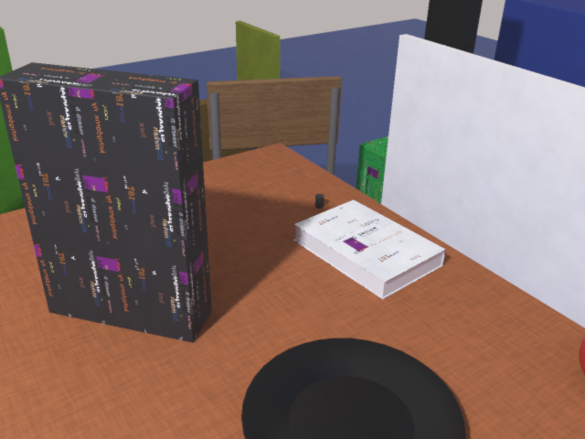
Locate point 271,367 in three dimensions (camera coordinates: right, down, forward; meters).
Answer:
(-0.024, 0.162, 0.664)

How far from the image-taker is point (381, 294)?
79.9 centimetres

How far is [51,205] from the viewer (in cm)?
66.9

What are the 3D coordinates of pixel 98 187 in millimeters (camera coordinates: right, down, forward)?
(-206, -34, 639)

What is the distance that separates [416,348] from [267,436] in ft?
0.730

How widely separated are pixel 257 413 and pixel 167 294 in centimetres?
17.2

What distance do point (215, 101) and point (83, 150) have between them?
1.249m

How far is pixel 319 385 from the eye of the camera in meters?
0.659

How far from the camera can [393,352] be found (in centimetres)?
68.8

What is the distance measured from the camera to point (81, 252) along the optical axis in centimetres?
69.2

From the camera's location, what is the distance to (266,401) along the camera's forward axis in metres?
0.627

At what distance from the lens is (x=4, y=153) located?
2.554m

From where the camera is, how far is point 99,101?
58.7 centimetres

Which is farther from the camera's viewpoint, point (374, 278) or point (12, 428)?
point (374, 278)

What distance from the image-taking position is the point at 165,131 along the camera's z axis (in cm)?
58.3

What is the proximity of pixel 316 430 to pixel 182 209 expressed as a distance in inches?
10.28

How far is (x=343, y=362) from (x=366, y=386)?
0.125 ft

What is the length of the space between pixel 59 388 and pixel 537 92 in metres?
0.904

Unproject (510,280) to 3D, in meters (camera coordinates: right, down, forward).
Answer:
(0.446, 0.125, 1.248)
